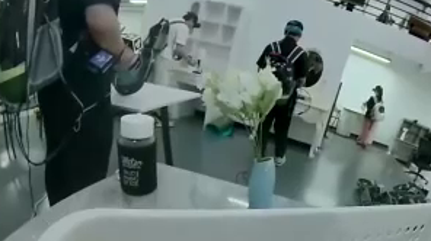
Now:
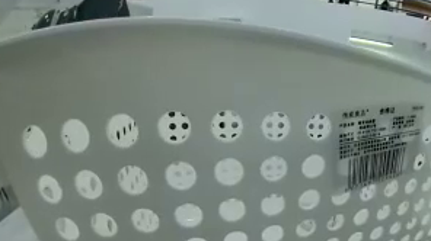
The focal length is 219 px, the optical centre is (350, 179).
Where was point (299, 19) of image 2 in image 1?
[302, 19]
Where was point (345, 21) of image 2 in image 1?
[350, 30]
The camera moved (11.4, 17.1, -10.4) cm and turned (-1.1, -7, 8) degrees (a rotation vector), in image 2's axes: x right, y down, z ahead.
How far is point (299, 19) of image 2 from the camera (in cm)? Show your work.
In image 1: (302, 19)
Lens distortion: too large to triangulate
Estimated depth ≈ 299.1 cm
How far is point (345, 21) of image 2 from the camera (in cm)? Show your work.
In image 1: (350, 30)
Lens distortion: too large to triangulate
Estimated depth ≈ 313.5 cm
